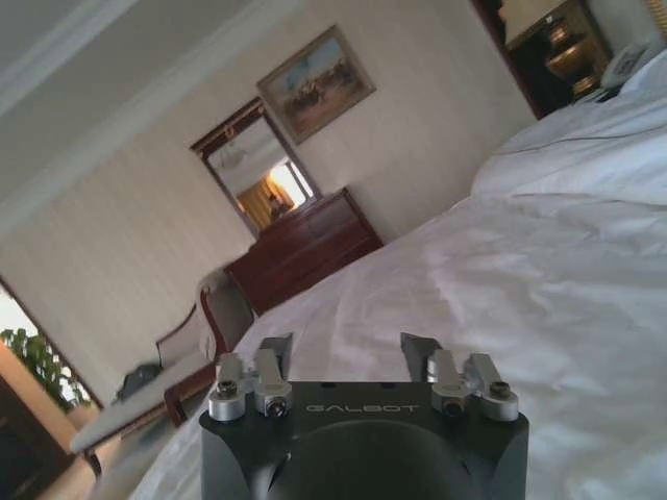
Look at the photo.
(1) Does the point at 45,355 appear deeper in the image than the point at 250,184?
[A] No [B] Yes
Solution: B
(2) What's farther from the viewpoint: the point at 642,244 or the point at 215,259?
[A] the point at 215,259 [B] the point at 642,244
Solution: A
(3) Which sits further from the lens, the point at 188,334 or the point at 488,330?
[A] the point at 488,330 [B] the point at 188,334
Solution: B
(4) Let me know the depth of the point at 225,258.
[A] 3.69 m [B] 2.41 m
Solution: A
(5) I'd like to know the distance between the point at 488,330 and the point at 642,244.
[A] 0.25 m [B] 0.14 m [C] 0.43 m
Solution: A
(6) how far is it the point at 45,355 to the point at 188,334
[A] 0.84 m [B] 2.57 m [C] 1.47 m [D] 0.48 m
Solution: B
